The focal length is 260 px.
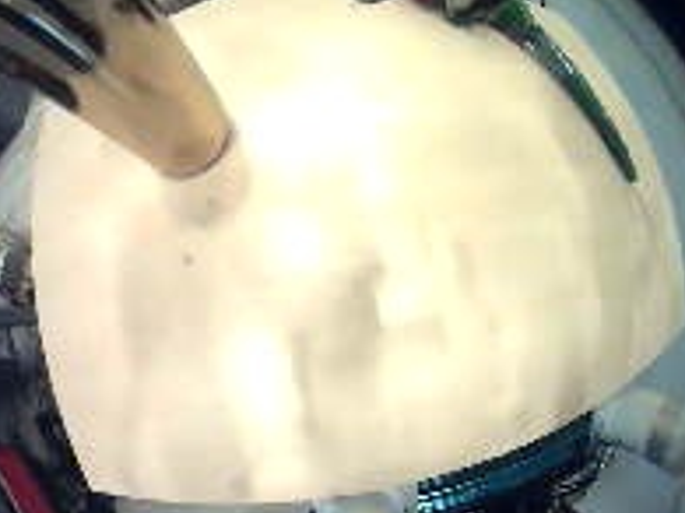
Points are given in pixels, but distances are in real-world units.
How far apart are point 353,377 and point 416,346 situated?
0.227 feet

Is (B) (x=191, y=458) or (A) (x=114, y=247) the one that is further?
(A) (x=114, y=247)

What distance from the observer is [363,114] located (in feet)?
0.943

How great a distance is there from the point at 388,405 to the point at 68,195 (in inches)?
19.88

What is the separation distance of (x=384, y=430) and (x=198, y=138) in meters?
0.338

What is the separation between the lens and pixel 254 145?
273mm

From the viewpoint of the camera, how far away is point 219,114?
0.760 ft

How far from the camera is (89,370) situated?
21.2cm

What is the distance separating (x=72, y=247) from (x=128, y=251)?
0.111 m

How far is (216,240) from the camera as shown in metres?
0.252

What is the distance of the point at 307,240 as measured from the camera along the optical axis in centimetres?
25.9

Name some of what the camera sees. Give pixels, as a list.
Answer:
- vase (131,68)

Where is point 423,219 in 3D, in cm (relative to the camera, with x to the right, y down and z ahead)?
(8.1, -3.8, 27.0)

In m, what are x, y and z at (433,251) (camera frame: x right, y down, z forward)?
(0.091, -0.007, 0.266)

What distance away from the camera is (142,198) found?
0.840 ft

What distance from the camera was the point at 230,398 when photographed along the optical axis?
0.226 meters

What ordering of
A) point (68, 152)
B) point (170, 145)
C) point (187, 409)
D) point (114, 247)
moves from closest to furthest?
point (170, 145) < point (187, 409) < point (114, 247) < point (68, 152)

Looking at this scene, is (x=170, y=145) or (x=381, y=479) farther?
(x=381, y=479)
